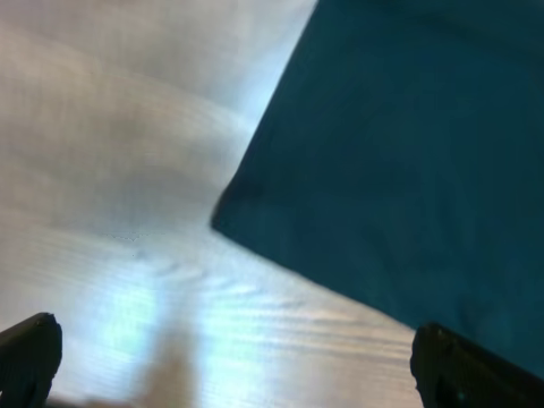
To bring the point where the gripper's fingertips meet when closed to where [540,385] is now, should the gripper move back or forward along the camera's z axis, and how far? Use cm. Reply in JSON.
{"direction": "back", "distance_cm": 2.9}

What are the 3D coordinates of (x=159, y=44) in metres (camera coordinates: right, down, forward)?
(-0.103, -0.146, 0.328)

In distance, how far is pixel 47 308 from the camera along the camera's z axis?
14.41 inches

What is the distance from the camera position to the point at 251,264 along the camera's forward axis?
0.390 metres

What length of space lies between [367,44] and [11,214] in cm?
38.3

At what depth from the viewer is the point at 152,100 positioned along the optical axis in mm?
338

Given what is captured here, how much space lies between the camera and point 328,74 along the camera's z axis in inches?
14.10

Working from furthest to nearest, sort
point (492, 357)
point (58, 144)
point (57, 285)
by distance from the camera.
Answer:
point (57, 285) → point (58, 144) → point (492, 357)

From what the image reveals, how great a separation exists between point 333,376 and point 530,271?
0.837 ft

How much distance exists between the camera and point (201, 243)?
0.376 metres

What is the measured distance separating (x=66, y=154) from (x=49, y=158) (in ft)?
0.055

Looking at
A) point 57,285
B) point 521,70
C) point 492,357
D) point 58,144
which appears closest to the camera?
point 492,357

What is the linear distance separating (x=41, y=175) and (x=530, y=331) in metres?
0.573

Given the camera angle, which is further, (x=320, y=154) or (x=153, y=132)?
(x=320, y=154)

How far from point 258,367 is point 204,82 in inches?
12.44

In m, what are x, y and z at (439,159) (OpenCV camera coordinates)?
(0.171, -0.046, 0.395)

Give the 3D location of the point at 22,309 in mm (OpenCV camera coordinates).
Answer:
(-263, 112, 362)

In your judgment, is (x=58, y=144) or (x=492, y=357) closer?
(x=492, y=357)

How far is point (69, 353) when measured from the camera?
38.1 centimetres

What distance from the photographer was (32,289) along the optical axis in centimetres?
35.9

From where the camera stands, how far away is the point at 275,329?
0.412 m

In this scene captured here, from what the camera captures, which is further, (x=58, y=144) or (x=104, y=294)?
(x=104, y=294)

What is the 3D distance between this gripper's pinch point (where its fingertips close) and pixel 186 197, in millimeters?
282

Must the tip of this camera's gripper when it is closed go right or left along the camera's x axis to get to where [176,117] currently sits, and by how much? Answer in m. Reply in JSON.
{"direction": "left", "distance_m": 0.082}

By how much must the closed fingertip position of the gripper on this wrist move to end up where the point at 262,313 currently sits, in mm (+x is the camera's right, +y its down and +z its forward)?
(-2, 86, 311)

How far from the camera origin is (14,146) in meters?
0.326

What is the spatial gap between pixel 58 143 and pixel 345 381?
0.409 meters
